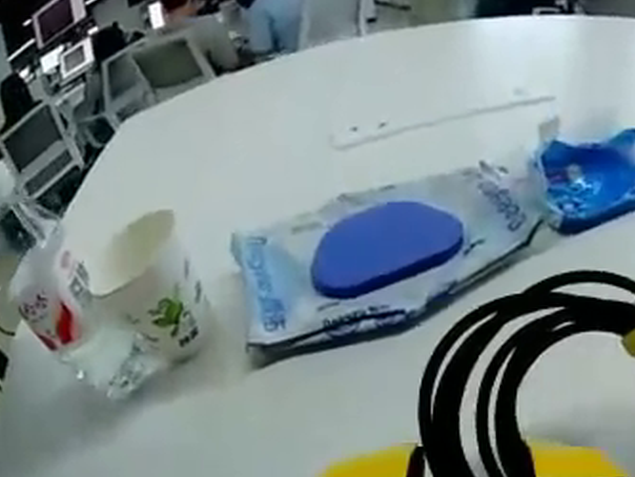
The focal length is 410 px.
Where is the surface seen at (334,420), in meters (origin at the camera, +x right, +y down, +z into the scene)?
(0.005, 0.097, 0.205)

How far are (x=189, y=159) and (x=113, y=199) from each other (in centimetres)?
13.1

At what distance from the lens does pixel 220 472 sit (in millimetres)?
200

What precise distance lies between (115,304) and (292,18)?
6.158 feet

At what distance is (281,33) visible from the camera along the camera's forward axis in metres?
1.817

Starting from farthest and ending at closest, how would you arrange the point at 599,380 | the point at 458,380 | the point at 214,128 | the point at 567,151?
the point at 214,128, the point at 567,151, the point at 599,380, the point at 458,380

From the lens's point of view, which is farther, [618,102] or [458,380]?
[618,102]

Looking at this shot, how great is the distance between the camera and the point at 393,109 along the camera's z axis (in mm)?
497

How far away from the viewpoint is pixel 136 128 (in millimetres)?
817

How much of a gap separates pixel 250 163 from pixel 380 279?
0.275 metres

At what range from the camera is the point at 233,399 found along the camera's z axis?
0.234 metres

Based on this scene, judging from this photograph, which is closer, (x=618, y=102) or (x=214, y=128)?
(x=618, y=102)

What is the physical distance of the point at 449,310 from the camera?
23.7 cm

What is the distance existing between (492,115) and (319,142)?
20.7cm

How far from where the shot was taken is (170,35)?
1.726 metres

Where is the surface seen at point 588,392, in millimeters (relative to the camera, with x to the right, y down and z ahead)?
(138, 81, 165)

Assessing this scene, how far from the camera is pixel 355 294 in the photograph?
26.0cm

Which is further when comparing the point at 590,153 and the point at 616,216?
the point at 590,153

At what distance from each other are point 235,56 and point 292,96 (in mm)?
1496

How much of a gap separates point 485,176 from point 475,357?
8.02 inches

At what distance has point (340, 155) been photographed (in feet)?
1.410

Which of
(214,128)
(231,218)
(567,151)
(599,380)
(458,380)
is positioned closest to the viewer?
(458,380)

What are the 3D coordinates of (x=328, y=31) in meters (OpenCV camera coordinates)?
(-0.016, -1.046, 1.892)
